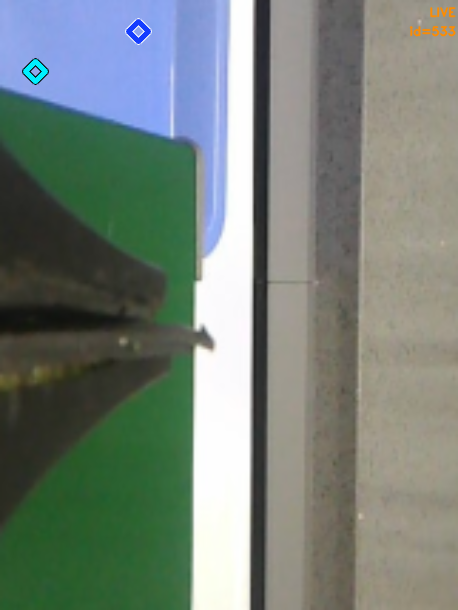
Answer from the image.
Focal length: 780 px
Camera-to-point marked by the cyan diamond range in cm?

The point marked by the cyan diamond sits about 43.4 centimeters away.

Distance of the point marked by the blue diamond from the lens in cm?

Around 50.3 centimeters.

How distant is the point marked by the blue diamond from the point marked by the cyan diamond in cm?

About 9.5 centimeters apart.

